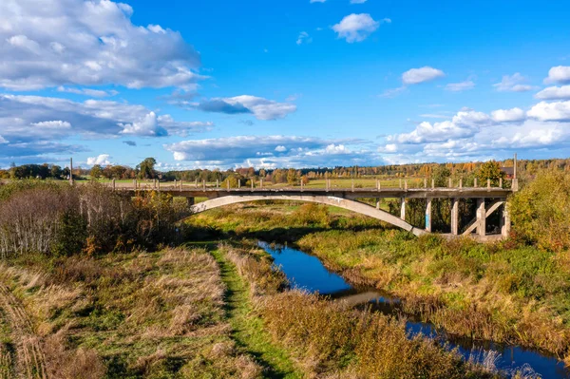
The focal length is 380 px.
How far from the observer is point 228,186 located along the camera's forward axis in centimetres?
3619

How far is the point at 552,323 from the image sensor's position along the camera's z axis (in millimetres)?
17578

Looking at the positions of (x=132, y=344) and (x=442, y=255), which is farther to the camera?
(x=442, y=255)

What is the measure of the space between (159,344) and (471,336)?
14.0 metres

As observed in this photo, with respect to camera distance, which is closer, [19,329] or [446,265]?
[19,329]

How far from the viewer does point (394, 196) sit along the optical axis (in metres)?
35.7

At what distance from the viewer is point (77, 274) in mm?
20266

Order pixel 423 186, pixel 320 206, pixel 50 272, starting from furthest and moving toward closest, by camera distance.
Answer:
pixel 320 206
pixel 423 186
pixel 50 272

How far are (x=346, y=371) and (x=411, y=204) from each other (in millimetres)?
35309

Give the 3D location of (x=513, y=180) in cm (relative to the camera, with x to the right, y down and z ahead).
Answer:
(2152, -81, 3556)

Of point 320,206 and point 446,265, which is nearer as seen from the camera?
point 446,265

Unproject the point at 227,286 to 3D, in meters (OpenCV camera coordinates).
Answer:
(-3.18, 5.36, 20.88)

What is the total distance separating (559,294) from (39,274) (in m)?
27.3

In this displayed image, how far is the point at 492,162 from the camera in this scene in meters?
41.8

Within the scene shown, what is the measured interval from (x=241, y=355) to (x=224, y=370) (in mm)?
941

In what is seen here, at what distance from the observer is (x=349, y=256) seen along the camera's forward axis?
32156 millimetres

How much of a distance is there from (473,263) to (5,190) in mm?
34442

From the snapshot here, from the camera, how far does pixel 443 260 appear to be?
2622cm

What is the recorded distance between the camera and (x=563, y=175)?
3062 cm

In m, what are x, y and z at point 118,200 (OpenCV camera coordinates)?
(-13.29, 0.91, 30.09)

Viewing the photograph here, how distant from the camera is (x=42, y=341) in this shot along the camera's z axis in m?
13.1

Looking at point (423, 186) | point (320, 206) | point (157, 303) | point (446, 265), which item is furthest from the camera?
point (320, 206)

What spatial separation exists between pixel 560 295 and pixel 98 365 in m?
21.6
